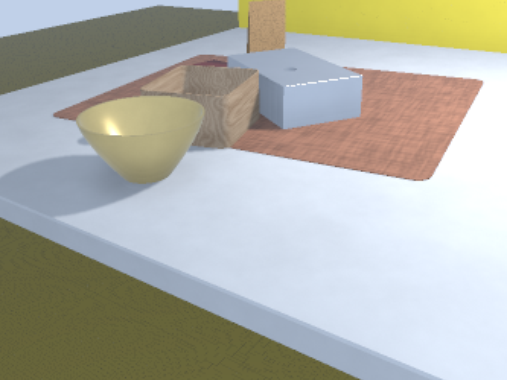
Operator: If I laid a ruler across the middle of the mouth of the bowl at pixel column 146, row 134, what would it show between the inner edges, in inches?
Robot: 5
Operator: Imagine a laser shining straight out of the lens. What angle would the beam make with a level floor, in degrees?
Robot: 26
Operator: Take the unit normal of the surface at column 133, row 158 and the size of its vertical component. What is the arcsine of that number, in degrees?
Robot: 31
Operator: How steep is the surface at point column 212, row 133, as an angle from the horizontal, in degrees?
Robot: 90
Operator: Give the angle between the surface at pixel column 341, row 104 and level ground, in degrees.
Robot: 90
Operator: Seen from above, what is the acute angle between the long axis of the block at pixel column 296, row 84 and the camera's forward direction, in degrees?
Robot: 23
